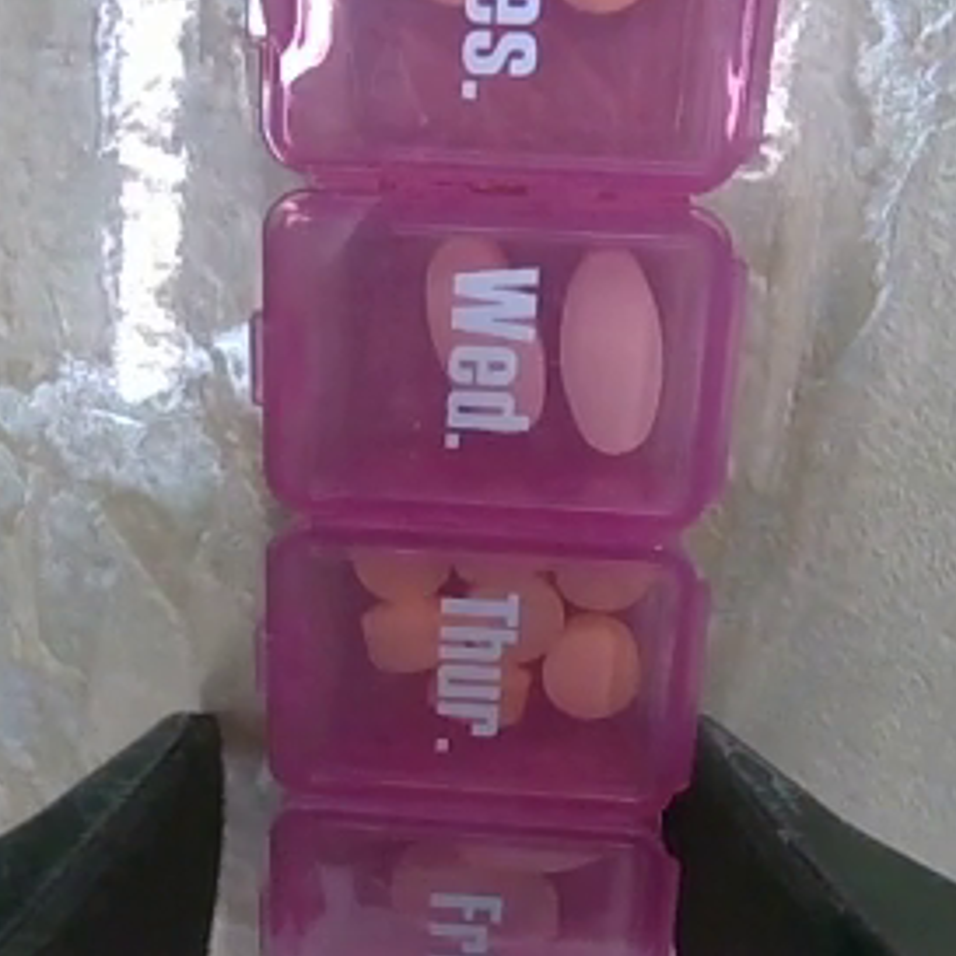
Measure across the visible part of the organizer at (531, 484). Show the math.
Real span ≈ 3.9 cm
Endpoints: (269, 469), (716, 495)
Apparent span = √((716 - 269)² + (495 - 469)²) = 448 px
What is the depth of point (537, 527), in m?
0.121
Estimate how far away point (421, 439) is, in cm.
11.8
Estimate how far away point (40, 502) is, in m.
0.146
